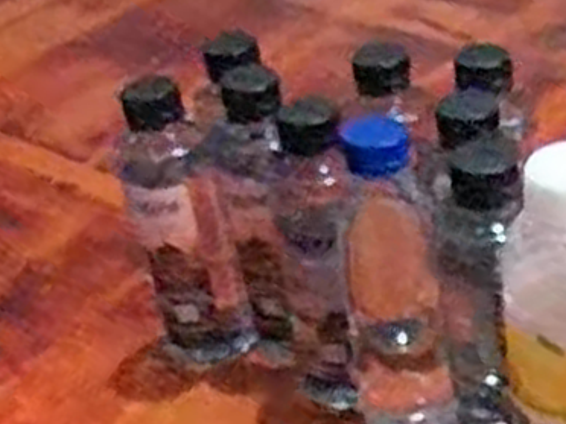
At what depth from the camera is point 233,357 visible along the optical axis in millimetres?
728

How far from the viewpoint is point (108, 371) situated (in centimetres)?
74.4

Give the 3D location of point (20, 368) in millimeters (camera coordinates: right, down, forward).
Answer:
(-158, 95, 767)

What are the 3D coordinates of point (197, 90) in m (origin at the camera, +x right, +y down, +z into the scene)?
(-0.046, -0.067, 0.662)

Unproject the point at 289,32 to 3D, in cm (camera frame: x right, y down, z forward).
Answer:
(0.7, -17.9, 119.0)

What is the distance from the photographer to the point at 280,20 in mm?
1205

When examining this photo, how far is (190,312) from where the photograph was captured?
0.713 m

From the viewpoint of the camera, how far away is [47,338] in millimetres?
791

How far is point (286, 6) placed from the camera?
1.223 m

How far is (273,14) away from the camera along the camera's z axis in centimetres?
121.9

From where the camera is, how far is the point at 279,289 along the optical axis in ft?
2.248

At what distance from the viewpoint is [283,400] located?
688mm

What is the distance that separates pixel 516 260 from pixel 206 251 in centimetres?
23.0
